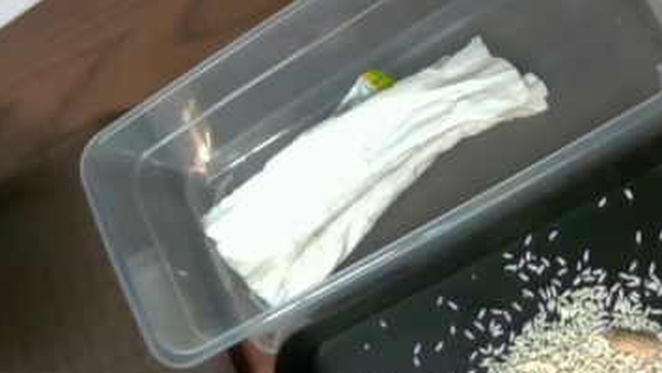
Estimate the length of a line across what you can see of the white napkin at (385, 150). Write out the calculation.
Real size ≈ 19.5 cm
Opposite edges: (233, 267), (504, 60)
Size in the image = √((504 - 233)² + (267 - 60)²) = 341 px
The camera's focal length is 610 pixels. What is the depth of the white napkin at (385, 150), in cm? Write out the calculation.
Depth = focal length · real size / size in the image = 610 · 19.5 / 341 = 34.9 cm
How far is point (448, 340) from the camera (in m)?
0.359
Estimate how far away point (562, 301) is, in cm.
34.4
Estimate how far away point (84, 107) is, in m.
0.442
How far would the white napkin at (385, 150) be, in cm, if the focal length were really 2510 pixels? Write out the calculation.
Depth = focal length · real size / size in the image = 2510 · 19.5 / 341 = 143.5 cm
